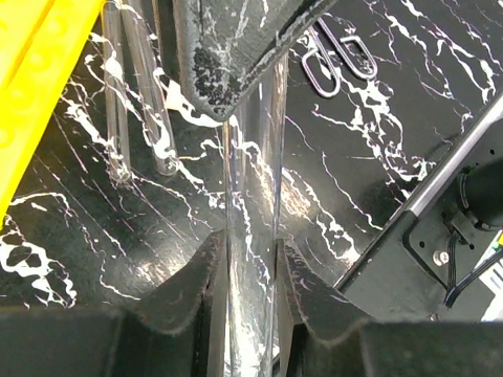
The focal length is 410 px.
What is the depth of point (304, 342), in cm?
6.9
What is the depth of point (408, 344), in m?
0.034
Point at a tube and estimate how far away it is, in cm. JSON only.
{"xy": [255, 131], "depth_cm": 12.4}
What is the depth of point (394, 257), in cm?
36.3
